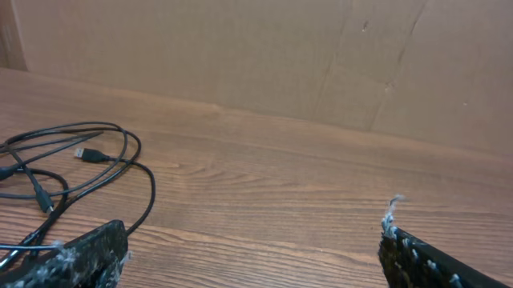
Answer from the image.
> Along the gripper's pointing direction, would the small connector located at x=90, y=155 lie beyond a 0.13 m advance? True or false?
True.
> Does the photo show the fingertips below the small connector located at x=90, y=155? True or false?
True.
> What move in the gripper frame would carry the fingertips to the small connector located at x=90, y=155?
Left 0.234 m, down 0.101 m, forward 0.247 m.
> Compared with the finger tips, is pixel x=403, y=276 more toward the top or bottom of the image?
Bottom.
